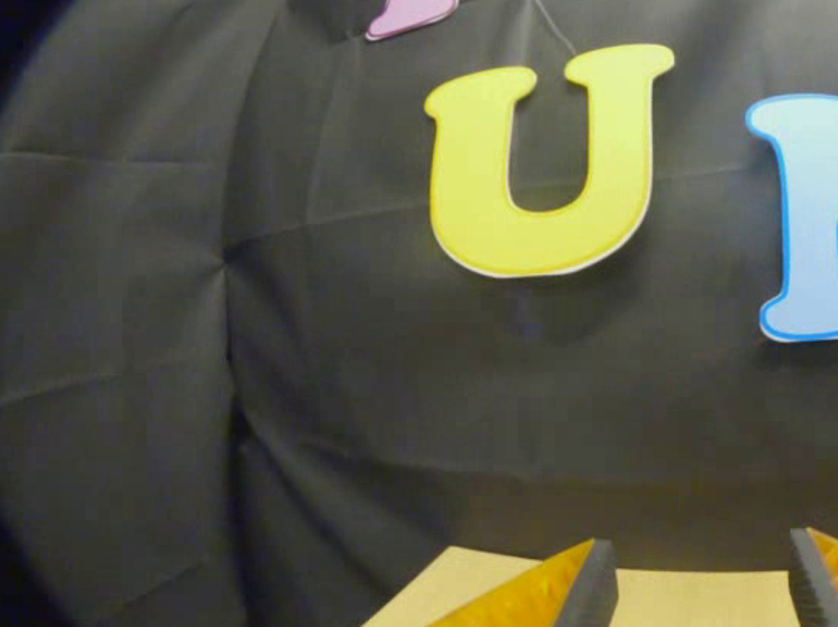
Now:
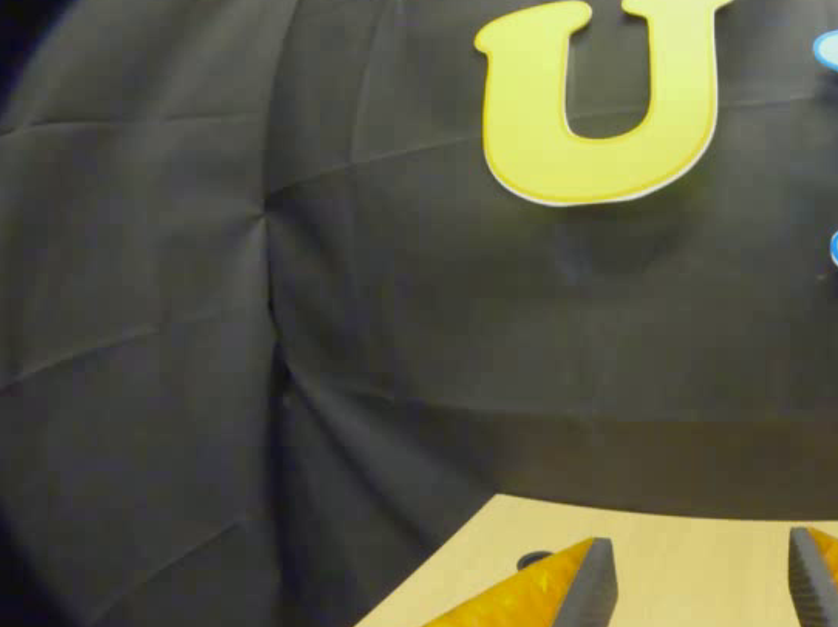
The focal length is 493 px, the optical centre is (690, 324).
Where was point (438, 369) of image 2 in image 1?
[390, 427]
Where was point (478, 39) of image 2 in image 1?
[428, 103]
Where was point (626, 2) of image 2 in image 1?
[569, 69]
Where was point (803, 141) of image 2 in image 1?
[736, 211]
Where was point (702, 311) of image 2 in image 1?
[637, 377]
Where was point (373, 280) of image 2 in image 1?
[327, 337]
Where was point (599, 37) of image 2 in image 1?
[542, 106]
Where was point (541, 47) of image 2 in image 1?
[487, 114]
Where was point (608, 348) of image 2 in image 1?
[549, 411]
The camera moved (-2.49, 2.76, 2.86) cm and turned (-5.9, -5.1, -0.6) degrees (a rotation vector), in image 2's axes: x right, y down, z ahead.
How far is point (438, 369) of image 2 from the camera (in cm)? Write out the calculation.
Match in image 1: (390, 427)
Lens distortion: too large to triangulate
Depth ~ 63.7 cm
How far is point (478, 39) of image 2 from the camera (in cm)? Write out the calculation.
Match in image 1: (428, 103)
Lens distortion: too large to triangulate
Depth ~ 54.3 cm
